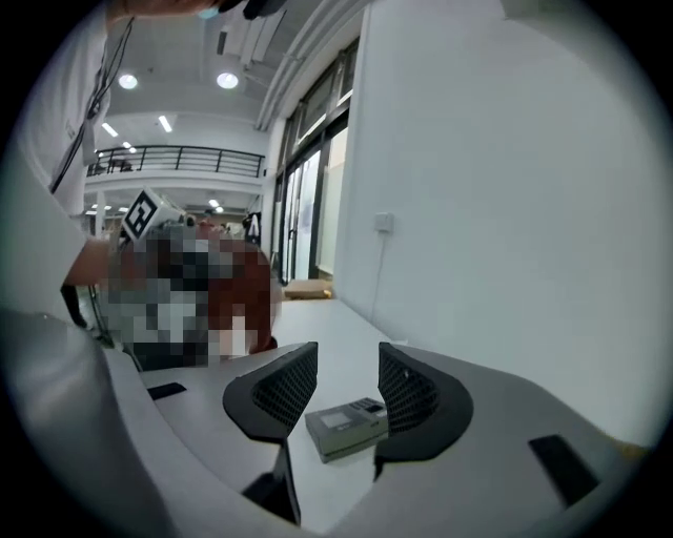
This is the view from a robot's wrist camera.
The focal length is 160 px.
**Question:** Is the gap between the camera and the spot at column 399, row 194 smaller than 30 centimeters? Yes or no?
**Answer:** no

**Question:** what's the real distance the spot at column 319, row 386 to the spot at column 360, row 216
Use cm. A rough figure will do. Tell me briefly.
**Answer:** Estimated: 77 centimeters.

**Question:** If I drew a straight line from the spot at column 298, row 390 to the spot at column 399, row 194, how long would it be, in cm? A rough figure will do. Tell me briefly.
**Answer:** Estimated: 73 centimeters.

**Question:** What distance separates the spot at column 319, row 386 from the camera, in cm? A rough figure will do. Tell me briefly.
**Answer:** 36 centimeters.

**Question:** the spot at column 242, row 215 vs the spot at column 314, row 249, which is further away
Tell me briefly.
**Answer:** Probably the spot at column 242, row 215.

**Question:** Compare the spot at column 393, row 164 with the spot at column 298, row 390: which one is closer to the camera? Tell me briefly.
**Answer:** The spot at column 298, row 390, it seems.

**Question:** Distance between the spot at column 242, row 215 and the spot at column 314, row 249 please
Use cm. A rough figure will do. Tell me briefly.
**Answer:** Looks like 434 centimeters.

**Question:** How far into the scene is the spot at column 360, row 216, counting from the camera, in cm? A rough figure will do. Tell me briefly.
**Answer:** 83 centimeters, roughly.

